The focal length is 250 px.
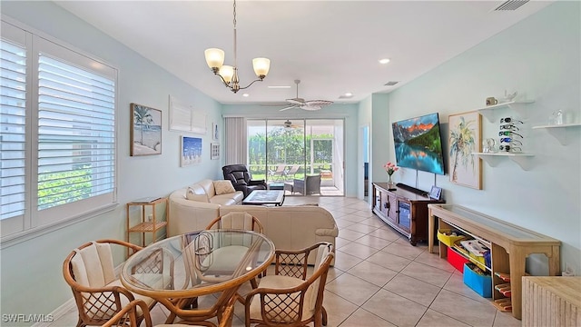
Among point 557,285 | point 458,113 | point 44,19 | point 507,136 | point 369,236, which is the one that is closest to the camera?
point 557,285

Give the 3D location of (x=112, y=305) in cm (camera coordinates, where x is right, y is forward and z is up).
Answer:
(-121, 168, -96)

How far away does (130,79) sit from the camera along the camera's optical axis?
333 cm

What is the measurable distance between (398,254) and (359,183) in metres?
3.92

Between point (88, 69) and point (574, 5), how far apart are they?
14.9 ft

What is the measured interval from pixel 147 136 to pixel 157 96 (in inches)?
29.9

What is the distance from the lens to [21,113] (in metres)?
1.95

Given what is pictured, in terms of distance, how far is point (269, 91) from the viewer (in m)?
5.70

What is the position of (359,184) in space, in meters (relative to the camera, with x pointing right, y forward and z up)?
(2.04, 7.36, -0.63)

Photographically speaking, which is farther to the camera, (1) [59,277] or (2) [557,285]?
(1) [59,277]

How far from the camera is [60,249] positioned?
233 centimetres

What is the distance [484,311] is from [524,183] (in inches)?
52.3

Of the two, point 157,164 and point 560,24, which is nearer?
point 560,24

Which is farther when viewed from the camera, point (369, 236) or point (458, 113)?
point (369, 236)

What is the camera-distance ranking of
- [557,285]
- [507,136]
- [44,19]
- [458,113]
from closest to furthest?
[557,285] → [44,19] → [507,136] → [458,113]

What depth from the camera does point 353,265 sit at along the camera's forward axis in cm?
321

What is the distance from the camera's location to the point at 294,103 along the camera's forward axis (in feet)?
15.1

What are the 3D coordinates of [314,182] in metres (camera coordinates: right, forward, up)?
(0.73, 7.50, -0.56)

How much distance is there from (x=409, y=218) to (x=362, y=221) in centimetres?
133

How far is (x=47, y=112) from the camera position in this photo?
7.11 feet

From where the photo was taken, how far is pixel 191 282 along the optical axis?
1900 mm

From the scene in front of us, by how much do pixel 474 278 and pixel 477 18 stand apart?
268 centimetres

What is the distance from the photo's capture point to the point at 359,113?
7.20 meters
